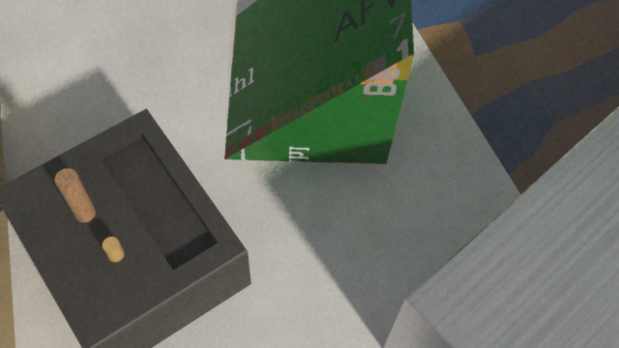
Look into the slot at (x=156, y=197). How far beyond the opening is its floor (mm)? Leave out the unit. 5
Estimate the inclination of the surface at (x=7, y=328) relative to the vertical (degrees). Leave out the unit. 0
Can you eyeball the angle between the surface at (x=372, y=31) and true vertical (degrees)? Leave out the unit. 41
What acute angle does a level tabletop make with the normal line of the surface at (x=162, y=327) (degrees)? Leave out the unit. 0
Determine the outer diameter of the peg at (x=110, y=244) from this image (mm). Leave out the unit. 5
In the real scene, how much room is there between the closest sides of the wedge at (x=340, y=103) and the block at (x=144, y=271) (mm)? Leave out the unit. 18
